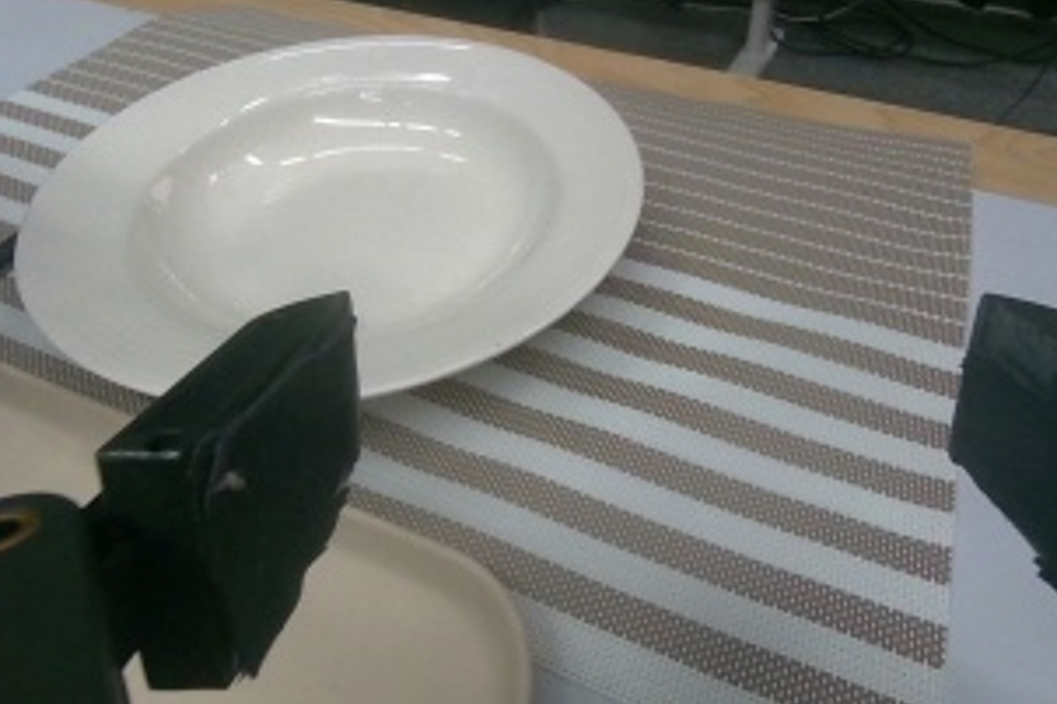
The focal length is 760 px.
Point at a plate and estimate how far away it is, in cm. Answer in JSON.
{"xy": [397, 169], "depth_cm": 31.9}
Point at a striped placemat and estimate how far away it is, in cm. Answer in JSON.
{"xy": [680, 464], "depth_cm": 22.7}
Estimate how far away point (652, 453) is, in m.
0.229
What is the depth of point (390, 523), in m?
0.197
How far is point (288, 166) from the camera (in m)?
0.318
